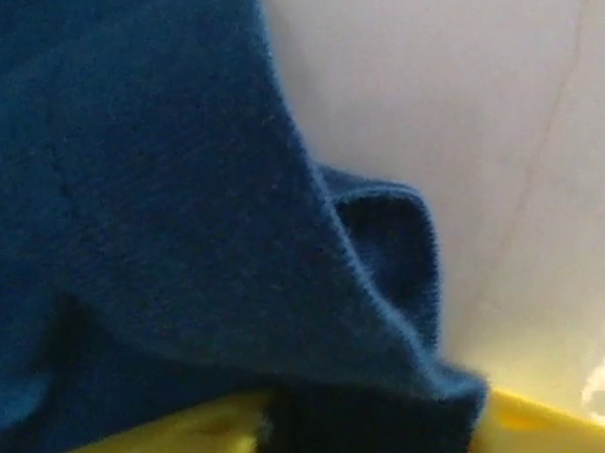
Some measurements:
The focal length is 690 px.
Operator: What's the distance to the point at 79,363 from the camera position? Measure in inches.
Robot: 3.8 in.
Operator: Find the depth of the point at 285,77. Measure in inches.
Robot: 3.7 in.
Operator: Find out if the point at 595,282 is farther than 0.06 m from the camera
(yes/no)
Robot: Yes.
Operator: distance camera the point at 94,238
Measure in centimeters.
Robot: 8.6 cm.
